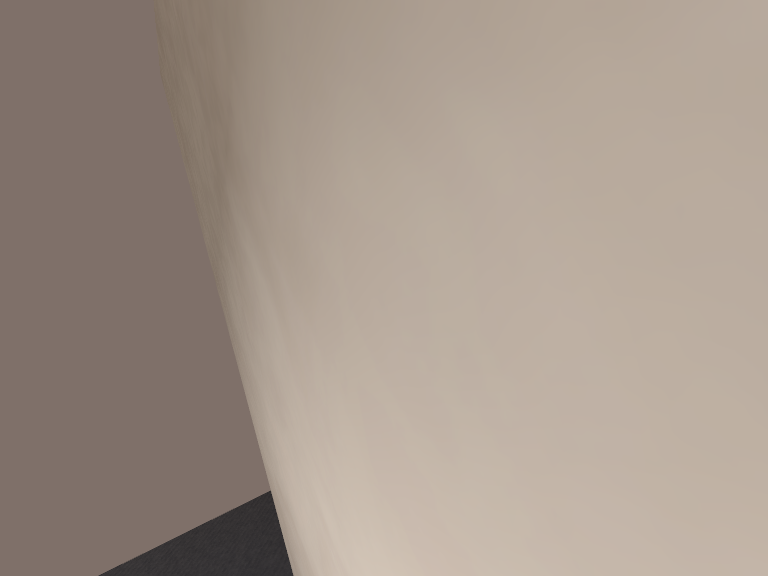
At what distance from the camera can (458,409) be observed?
0.13 metres

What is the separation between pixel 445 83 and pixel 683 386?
8.5 centimetres

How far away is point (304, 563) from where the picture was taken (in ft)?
2.82

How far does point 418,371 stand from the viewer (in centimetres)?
14.5

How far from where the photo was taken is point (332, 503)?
1.216 ft

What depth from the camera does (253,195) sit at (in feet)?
1.10

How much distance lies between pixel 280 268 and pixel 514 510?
0.830ft

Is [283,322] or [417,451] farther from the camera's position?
[283,322]

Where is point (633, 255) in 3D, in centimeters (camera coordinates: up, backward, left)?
(0.6, -6.5, -4.5)

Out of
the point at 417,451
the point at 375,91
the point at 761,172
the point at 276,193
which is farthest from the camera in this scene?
the point at 276,193

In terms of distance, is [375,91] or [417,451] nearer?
[375,91]

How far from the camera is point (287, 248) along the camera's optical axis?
0.28m

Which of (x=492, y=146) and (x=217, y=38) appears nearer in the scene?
(x=492, y=146)

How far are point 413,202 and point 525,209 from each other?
4.4 cm

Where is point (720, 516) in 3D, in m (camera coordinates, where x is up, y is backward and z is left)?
(-0.040, -0.063, -0.058)

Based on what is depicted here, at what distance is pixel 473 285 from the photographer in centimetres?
10.4

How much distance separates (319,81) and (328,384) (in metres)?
0.20

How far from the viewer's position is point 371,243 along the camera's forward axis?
0.502ft

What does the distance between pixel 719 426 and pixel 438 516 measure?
0.13 metres

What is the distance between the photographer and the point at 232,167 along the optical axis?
39.4cm

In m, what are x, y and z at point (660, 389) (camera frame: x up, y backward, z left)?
(-0.019, -0.067, -0.051)

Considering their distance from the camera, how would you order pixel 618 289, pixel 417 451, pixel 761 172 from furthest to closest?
pixel 417 451 > pixel 618 289 > pixel 761 172
